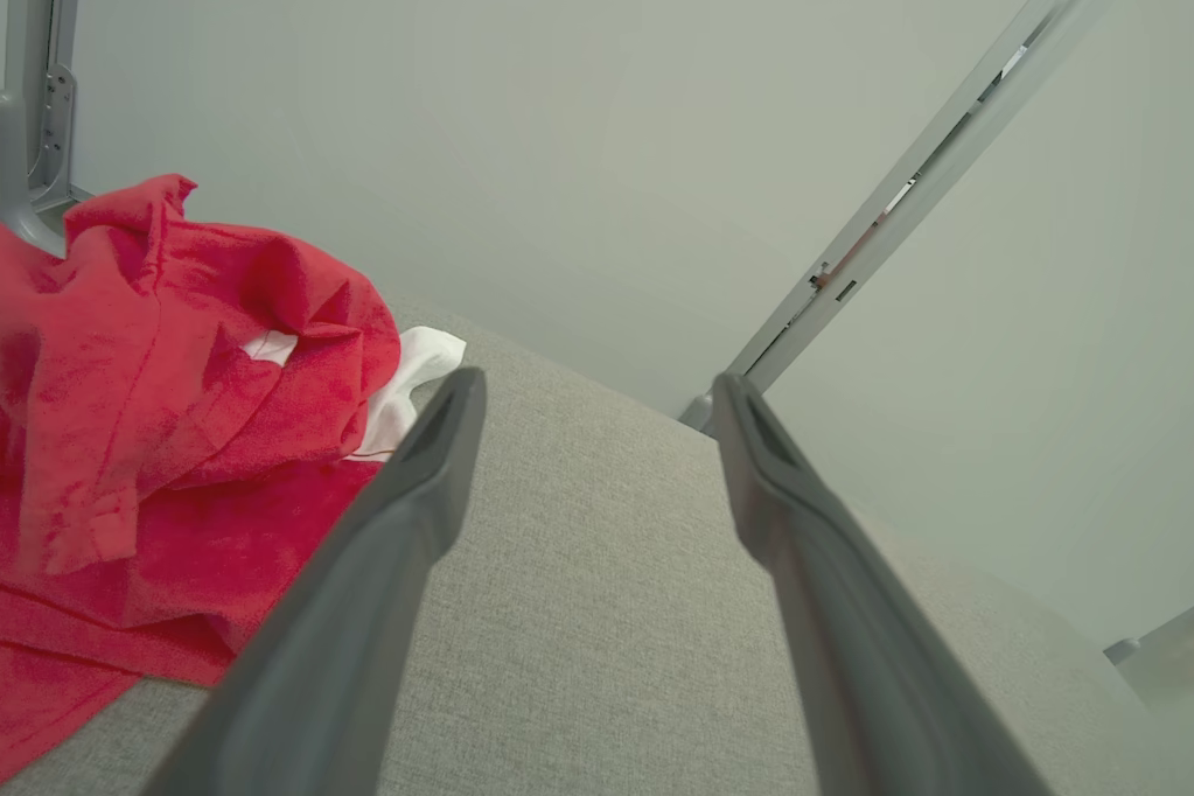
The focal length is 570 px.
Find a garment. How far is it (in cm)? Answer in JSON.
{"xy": [96, 481], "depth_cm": 13.1}
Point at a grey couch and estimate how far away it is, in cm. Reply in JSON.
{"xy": [599, 677], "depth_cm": 27.6}
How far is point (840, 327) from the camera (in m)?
0.812
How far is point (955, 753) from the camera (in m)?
0.050
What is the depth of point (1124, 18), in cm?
60.1
